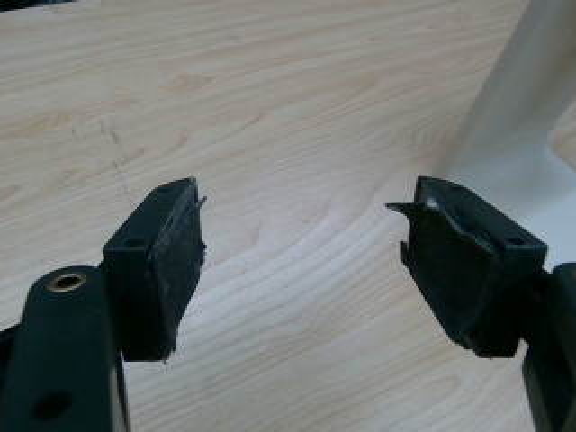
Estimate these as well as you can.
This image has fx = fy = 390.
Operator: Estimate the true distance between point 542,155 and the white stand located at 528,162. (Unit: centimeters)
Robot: 1.7 cm
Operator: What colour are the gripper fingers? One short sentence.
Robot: The gripper fingers are black.
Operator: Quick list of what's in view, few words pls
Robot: Two gripper fingers, tabletop, white curved object
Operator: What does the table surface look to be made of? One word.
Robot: Wood
